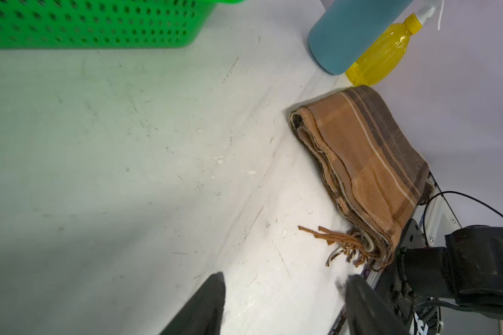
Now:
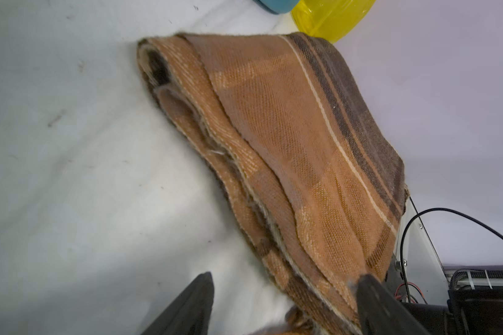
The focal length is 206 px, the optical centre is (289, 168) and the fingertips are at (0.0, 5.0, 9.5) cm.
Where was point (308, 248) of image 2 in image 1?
[357, 198]
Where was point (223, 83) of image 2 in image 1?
[320, 124]
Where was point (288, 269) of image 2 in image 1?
[348, 206]
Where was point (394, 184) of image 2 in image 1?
[416, 177]
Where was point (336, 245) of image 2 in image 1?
[372, 201]
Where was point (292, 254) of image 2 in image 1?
[349, 199]
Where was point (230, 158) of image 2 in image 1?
[324, 154]
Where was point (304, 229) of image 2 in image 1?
[355, 189]
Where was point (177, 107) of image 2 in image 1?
[304, 134]
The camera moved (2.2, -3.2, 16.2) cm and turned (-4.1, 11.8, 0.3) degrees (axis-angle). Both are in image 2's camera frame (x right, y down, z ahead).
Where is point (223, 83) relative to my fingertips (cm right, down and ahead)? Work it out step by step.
Same point in image 1: (320, 124)
Lens distortion: small
With the camera's turn undone = (320, 124) rotated by (4.1, -11.8, -0.3) degrees = (277, 109)
Disparity in x = 277 - 223 = 54 px
Pixels from centre = 277 - 289 = -12 px
Depth = (focal length * move right - pixels from centre * move ahead) / disparity = (206 * 2.2 - (-12) * 16.2) / 54 = (453.2 - (-194.4)) / 54 = 647.6 / 54 = 12.0 cm
Right of the camera: about -3.8 cm
Down from the camera: about -4.6 cm
From the fingertips = (right, down, depth) - fingertips = (-3.8, -4.6, 12.0) - (0.0, 5.0, 9.5) = (-3.8, -9.6, 2.5) cm
Between the fingers? no
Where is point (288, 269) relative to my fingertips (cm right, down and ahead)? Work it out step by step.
Same point in image 1: (348, 206)
Lens distortion: small
With the camera's turn undone = (348, 206) rotated by (4.1, -11.8, -0.3) degrees = (304, 190)
Disparity in y = 190 - 269 = -79 px
Pixels from centre = 190 - 168 = 22 px
Depth = (focal length * move down - pixels from centre * move ahead) / disparity = (206 * (-3.2) - 22 * 16.2) / (-79) = (-659.2 - 356.4) / (-79) = -1015.6 / (-79) = 12.9 cm
Right of the camera: about -0.1 cm
Down from the camera: about 5.9 cm
From the fingertips = (right, down, depth) - fingertips = (-0.1, 5.9, 12.9) - (0.0, 5.0, 9.5) = (-0.1, 0.9, 3.4) cm
Between the fingers? no
